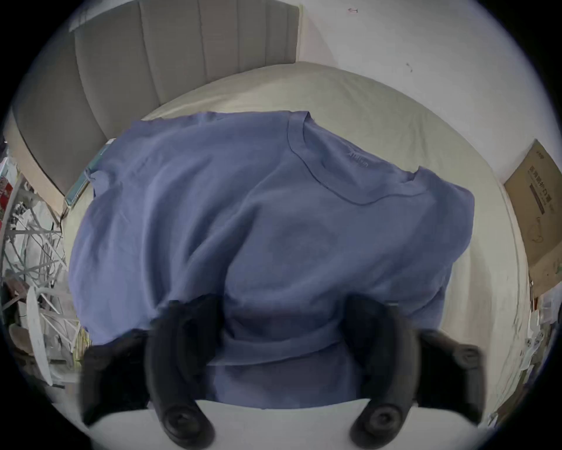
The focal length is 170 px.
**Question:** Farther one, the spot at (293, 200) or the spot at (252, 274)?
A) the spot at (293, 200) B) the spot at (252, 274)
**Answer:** A

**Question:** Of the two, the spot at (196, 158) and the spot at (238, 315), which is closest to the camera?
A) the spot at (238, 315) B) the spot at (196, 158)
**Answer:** A

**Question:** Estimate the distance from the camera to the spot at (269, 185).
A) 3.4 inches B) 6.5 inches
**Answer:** B

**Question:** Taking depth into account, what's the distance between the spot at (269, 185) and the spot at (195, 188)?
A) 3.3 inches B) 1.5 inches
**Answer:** A

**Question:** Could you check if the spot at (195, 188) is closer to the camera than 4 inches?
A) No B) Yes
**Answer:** A

